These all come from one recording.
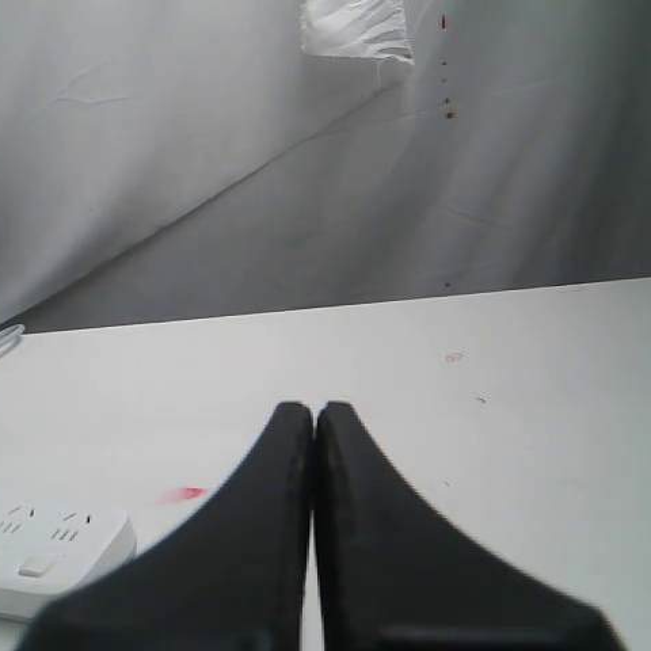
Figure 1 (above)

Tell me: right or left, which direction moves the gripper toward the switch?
Left.
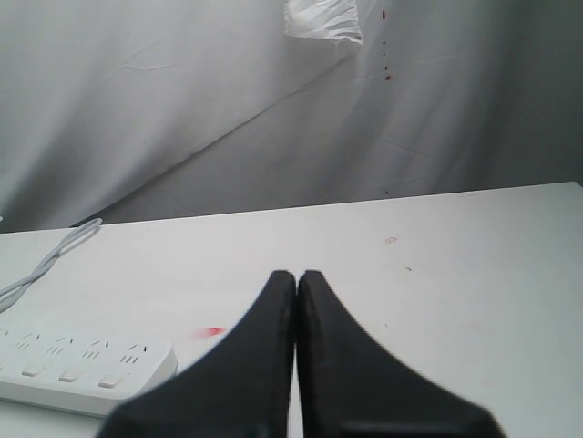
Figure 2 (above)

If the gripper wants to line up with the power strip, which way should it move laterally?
Left.
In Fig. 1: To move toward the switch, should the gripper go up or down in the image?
Down.
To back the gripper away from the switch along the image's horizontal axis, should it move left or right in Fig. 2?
Right.
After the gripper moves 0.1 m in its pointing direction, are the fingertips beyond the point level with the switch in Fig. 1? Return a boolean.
False
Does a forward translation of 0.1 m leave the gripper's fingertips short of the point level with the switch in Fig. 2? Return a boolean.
True
